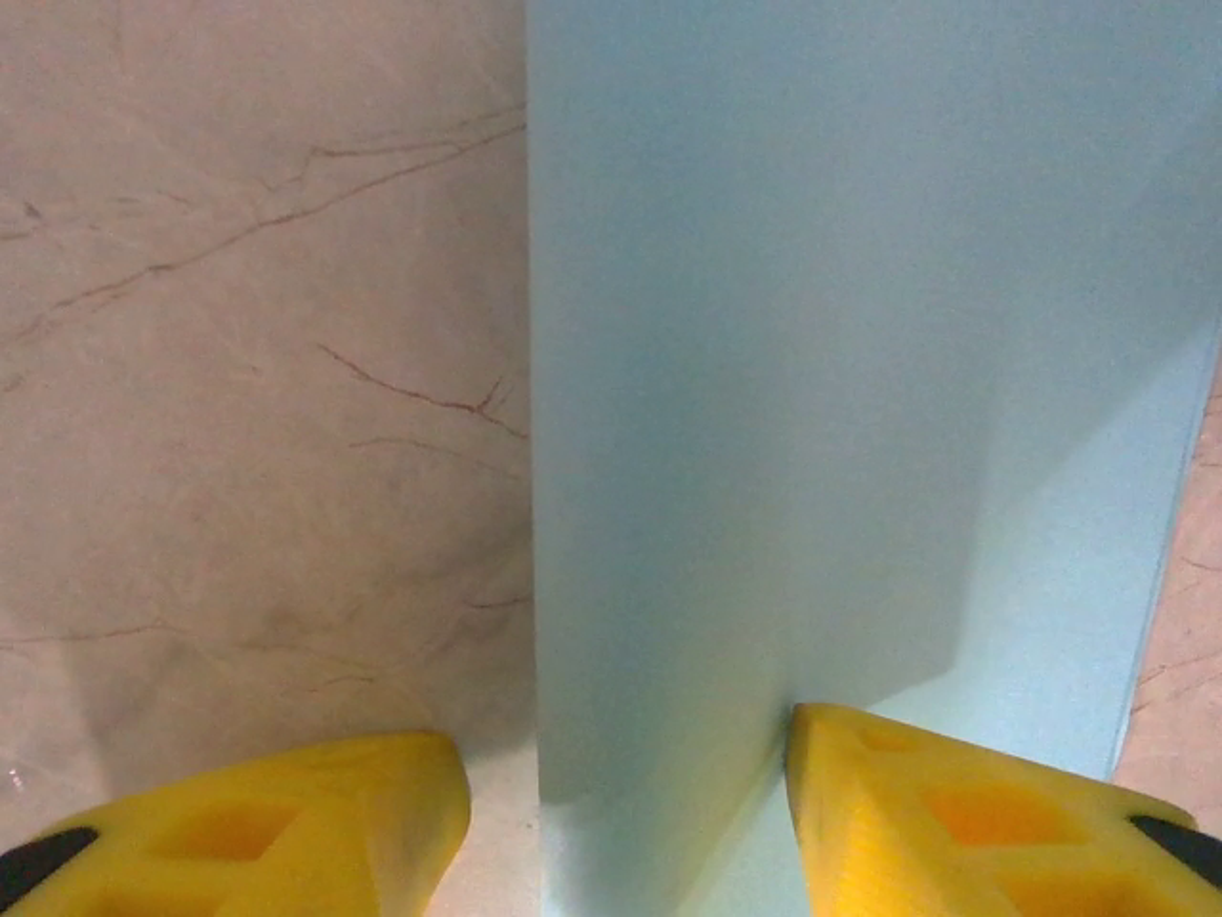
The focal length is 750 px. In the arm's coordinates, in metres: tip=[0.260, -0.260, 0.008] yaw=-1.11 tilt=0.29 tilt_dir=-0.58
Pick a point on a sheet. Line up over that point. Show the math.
Sheet: at (841, 344)
Going straight down, the gripper lands at: (606, 744)
Gap right in the image ≈ 0.026 m
Gap up in the image ≈ 0.050 m
Image right, in the arm's axes = (cos(yaw), sin(yaw)) = (cos(-1.11), sin(-1.11)) = (0.445, -0.896)
Image up, in the arm's axes = (-sin(yaw), cos(yaw)) = (0.896, 0.445)
Move = gap right · image right + gap up · image up = 0.026 · (0.445, -0.896) + 0.050 · (0.896, 0.445) = (0.056, -0.001) m
Target = tip + move = (0.260, -0.260) + (0.056, -0.001) = (0.316, -0.261) m
Length of the move = √(0.056² + (-0.001)²) = 0.056 m
Lined up already (within 0.02 m)? 0.056 ≥ 0.02, so no
